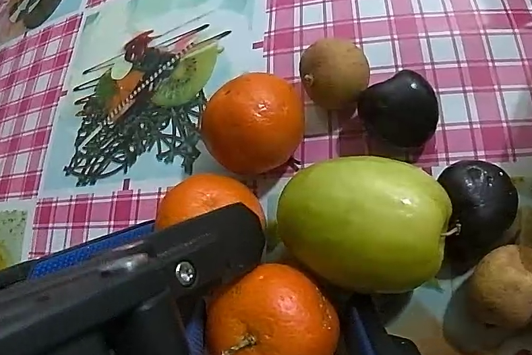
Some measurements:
In real life, the one that is shorter in length out of the kiwi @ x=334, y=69 and the smooth green oval fruit @ x=365, y=222 is the kiwi.
For horizontal centring in the image, the smooth green oval fruit @ x=365, y=222 has to move to the left.
The vertical direction in the picture that takes the kiwi to the smooth green oval fruit @ x=365, y=222 is down.
